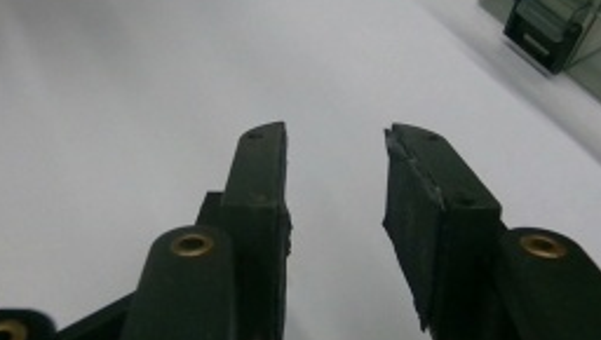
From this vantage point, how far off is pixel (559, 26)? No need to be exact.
About 173 mm
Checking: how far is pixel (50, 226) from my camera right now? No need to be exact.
About 168 mm
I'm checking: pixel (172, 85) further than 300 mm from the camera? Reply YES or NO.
NO
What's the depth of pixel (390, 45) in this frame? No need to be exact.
About 207 mm
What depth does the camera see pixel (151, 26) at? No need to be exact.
About 216 mm
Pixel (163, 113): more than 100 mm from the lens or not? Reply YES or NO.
YES
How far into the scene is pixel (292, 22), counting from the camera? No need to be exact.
About 215 mm
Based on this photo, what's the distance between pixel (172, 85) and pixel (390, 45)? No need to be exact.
About 90 mm
